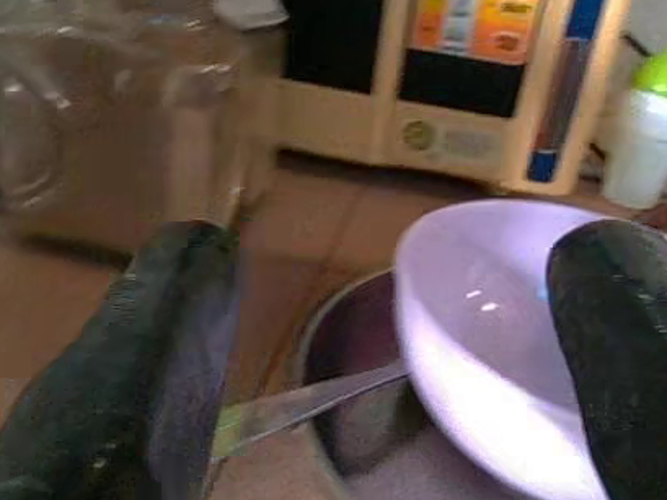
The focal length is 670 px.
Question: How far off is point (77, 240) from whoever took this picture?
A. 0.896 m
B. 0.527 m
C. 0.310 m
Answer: C.

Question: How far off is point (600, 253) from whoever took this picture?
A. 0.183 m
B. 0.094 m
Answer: B.

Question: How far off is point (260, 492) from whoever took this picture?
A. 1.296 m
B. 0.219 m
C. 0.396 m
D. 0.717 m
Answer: B.

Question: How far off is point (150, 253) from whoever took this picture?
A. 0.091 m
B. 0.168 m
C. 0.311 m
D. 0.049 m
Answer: A.

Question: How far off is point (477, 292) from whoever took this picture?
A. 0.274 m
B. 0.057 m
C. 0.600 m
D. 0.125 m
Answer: A.

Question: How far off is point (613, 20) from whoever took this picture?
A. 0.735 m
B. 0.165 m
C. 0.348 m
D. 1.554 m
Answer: C.

